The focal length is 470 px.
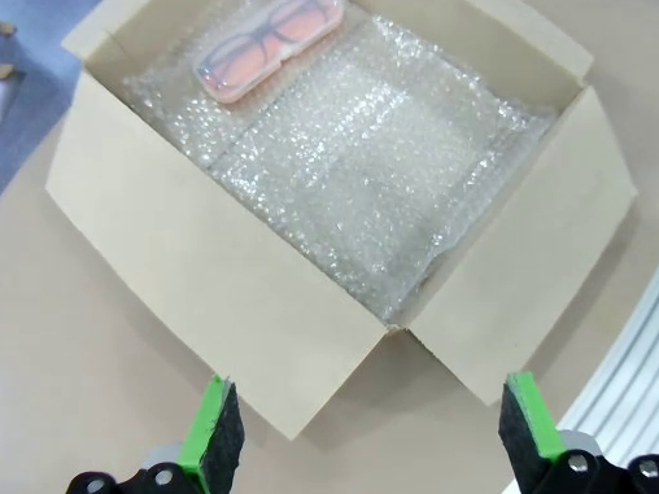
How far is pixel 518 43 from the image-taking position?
350 mm

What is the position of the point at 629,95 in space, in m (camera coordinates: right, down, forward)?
(0.326, -0.169, 0.423)

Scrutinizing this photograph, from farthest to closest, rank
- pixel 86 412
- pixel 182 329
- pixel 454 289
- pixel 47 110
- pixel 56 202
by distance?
pixel 47 110, pixel 56 202, pixel 86 412, pixel 182 329, pixel 454 289

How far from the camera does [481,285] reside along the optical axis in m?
0.300

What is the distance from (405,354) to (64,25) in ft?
6.767

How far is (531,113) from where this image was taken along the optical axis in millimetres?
403

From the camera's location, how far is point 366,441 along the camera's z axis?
37.5cm

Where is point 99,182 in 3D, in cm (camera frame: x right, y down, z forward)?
(-19.9, -5.7, 37.2)

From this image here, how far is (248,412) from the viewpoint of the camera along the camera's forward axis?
0.388 metres

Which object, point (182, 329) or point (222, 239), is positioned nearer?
point (222, 239)

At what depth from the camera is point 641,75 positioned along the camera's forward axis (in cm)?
42.8

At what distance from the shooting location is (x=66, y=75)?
159.1 centimetres

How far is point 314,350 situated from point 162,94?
30.2 cm

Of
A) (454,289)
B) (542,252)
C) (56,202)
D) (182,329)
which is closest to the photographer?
(454,289)

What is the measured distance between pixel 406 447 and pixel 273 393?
0.130 metres

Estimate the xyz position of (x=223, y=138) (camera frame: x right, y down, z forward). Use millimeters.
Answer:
(-100, -102, 427)

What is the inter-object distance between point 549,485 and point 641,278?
39.9 cm

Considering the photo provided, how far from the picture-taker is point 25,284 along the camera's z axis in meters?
0.426

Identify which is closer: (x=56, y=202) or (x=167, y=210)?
(x=167, y=210)

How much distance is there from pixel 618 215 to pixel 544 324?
0.123 m

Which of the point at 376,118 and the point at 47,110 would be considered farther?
the point at 47,110

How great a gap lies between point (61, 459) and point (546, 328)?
46.7 cm

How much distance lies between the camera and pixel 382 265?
1.288 feet
